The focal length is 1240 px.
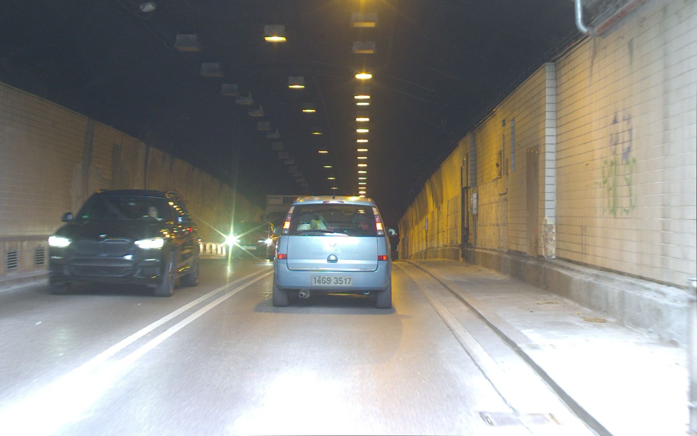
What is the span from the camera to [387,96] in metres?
38.2

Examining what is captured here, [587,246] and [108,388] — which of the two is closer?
[108,388]

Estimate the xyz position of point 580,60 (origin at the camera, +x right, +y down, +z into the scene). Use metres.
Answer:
(3.51, -2.27, 18.63)

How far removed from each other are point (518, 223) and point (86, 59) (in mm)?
9568

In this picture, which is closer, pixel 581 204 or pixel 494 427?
pixel 494 427

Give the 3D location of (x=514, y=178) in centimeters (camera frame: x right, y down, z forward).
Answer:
(356, -73, 2626)

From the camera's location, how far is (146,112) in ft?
116

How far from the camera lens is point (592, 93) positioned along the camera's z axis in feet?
58.4

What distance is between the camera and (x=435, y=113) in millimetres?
38559

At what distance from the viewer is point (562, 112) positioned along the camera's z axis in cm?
2013

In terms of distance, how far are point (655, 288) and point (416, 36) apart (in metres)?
13.2

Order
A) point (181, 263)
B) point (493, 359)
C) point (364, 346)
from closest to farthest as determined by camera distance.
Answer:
point (493, 359) < point (364, 346) < point (181, 263)

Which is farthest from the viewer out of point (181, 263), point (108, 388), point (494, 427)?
point (181, 263)

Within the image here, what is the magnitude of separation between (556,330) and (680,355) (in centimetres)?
261

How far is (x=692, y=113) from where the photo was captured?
39.8ft

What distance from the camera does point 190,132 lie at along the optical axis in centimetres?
4280

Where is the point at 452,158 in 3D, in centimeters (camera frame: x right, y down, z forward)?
(402, -206, 4675)

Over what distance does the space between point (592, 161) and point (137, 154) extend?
68.4 ft

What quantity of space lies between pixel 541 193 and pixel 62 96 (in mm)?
11319

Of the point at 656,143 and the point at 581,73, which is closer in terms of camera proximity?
the point at 656,143

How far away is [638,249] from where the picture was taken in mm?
14543

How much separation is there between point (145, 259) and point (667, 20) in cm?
907

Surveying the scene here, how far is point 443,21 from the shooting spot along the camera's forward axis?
2276cm
